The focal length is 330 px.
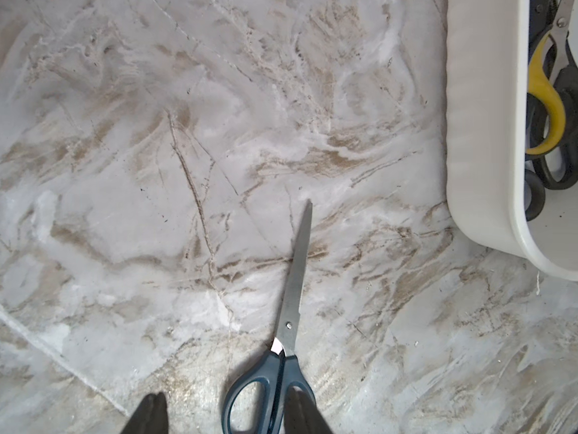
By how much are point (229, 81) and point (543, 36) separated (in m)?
0.206

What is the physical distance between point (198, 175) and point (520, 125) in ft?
0.578

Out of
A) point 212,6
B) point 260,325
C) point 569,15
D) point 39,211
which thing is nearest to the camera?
point 39,211

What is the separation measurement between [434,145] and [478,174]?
0.042m

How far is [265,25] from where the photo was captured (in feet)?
0.700

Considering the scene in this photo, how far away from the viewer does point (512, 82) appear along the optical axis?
20.0cm

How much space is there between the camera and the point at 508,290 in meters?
0.291

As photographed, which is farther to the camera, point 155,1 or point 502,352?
point 502,352

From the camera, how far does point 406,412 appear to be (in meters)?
0.272

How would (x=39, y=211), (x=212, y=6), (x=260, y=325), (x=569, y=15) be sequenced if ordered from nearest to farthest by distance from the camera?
(x=39, y=211) < (x=212, y=6) < (x=260, y=325) < (x=569, y=15)

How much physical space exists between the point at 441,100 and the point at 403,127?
0.109 feet

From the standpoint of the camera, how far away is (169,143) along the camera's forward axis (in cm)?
20.0

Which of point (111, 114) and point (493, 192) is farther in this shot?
point (493, 192)

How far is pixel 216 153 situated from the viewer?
0.689 ft

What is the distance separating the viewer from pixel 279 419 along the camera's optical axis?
0.228 meters

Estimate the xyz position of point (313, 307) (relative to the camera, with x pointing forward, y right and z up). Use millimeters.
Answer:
(241, 14, -59)

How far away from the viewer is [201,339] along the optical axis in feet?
0.712

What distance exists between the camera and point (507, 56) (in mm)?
203

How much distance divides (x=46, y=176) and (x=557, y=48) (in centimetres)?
33.9

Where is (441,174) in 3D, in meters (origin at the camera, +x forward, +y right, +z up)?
(0.263, 0.105, 0.028)

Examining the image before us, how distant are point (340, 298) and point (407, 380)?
8.2 cm

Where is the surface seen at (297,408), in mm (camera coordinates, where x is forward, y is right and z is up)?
(86, 1, -45)

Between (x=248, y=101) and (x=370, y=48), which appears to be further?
(x=370, y=48)
